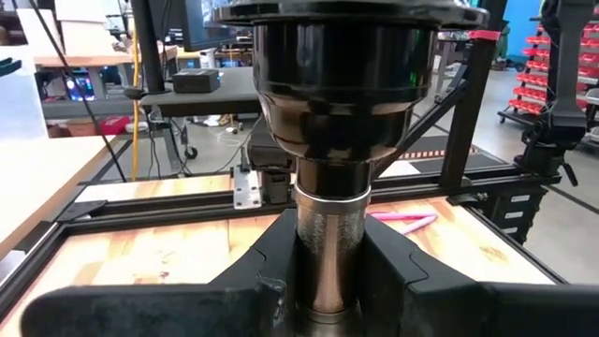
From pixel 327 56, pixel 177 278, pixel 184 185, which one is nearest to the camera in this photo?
pixel 327 56

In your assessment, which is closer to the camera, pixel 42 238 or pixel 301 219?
pixel 301 219

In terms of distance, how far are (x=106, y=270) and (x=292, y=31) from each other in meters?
0.47

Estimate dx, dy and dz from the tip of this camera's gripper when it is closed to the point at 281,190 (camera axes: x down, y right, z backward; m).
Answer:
(0.014, -0.046, -0.410)

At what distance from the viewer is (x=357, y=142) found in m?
0.07

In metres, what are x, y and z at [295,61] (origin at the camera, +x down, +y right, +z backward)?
(-0.023, -0.001, -0.063)

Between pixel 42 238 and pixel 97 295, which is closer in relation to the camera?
pixel 97 295

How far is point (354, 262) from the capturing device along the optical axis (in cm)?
8.3

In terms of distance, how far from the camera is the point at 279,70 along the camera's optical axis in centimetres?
6.5

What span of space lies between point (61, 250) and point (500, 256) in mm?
651

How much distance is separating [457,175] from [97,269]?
61.0 centimetres

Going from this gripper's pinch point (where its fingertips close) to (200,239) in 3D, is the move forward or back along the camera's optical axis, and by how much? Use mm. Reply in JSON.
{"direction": "forward", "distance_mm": 359}

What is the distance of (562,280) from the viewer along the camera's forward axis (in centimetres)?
40.5

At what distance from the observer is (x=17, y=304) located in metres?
0.36

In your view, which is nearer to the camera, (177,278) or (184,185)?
(177,278)

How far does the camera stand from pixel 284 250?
0.07 metres

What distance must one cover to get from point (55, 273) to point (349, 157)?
0.50 meters

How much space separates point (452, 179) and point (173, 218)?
0.51 metres

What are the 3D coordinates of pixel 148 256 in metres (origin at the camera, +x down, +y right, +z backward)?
(0.122, -0.221, -0.434)

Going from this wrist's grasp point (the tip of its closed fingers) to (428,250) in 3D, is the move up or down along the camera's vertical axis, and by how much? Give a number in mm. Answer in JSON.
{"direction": "down", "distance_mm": 101}

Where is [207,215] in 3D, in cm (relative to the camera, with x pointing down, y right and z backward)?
(7.4, -15.8, -50.4)

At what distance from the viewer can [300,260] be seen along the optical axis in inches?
3.32

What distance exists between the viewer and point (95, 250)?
1.447 ft

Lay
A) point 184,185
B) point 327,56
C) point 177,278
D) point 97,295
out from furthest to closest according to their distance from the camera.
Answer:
1. point 184,185
2. point 177,278
3. point 327,56
4. point 97,295

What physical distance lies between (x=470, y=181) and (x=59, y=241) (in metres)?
0.72

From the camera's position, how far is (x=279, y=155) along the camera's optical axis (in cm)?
47.6

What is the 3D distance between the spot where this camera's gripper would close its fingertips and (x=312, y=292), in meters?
0.03
